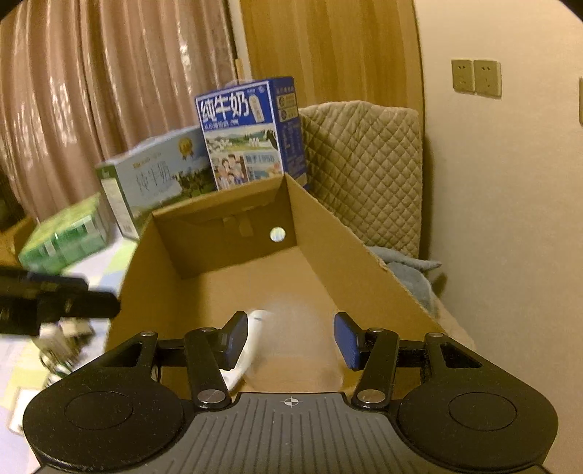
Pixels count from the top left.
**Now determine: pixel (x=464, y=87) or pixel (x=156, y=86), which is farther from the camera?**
pixel (x=156, y=86)

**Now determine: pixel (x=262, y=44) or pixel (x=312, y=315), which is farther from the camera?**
pixel (x=262, y=44)

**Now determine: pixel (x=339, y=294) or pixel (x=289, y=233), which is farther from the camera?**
pixel (x=289, y=233)

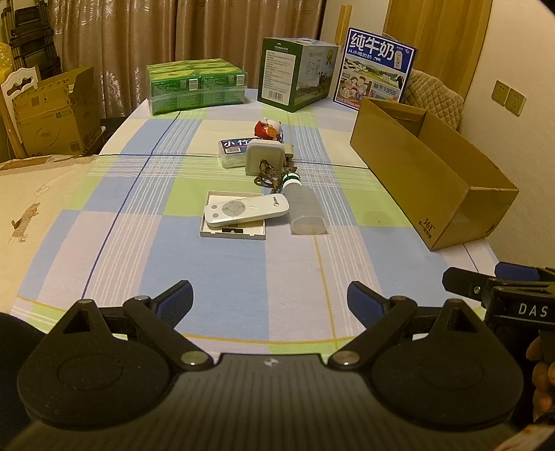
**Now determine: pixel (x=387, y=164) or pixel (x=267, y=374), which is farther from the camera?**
pixel (x=387, y=164)

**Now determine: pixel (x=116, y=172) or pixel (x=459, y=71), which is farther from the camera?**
pixel (x=459, y=71)

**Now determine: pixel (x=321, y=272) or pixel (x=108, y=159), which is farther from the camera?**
pixel (x=108, y=159)

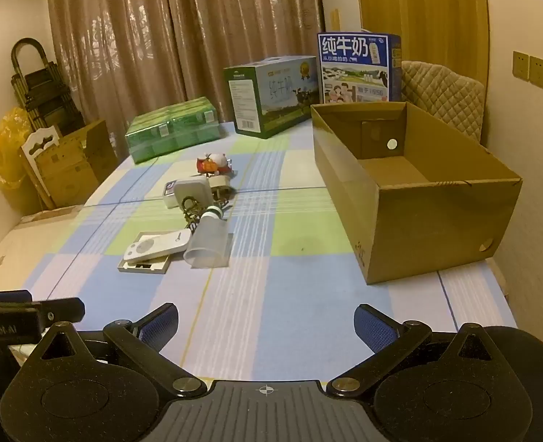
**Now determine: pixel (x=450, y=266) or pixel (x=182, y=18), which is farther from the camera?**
pixel (x=182, y=18)

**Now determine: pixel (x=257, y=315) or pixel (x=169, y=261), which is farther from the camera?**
pixel (x=169, y=261)

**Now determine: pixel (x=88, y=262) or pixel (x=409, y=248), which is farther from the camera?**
pixel (x=88, y=262)

